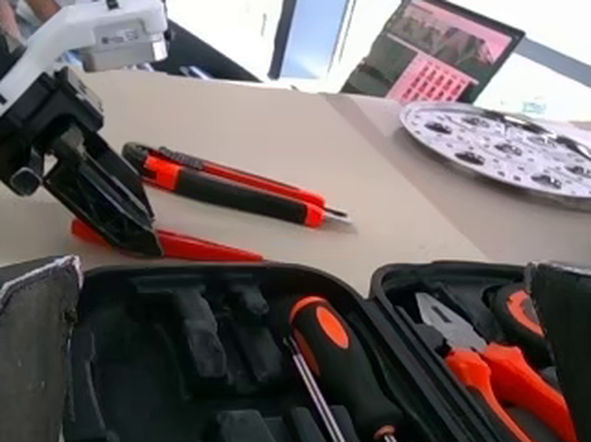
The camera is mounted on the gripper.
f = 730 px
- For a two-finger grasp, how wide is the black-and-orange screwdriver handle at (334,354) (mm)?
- 24 millimetres
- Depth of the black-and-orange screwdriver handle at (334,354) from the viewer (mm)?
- 306 millimetres
